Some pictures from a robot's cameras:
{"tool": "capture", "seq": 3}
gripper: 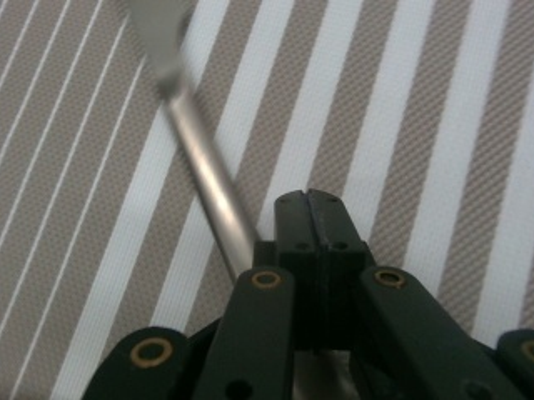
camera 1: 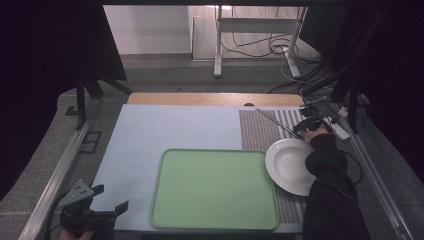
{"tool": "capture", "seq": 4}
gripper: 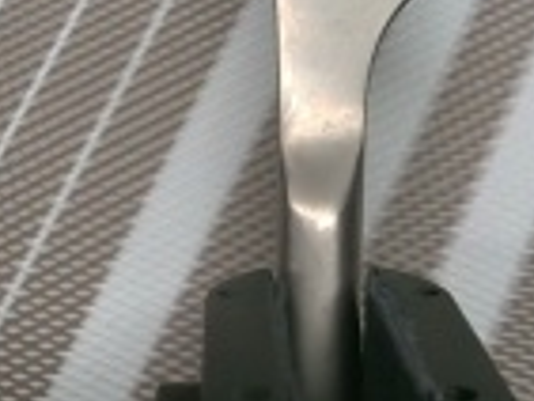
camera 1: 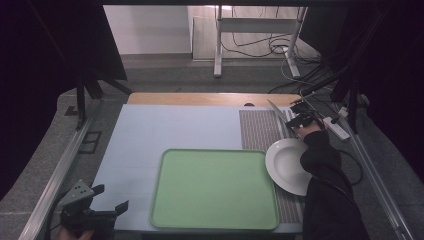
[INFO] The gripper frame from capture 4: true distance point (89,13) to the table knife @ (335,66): 55 mm
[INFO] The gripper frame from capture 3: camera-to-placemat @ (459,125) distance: 110 mm
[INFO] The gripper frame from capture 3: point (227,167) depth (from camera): 117 mm
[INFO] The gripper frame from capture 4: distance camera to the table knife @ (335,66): 99 mm
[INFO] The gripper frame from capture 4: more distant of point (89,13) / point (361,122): point (89,13)
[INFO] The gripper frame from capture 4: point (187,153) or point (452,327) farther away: point (187,153)
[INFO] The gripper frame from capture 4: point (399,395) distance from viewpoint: 79 mm
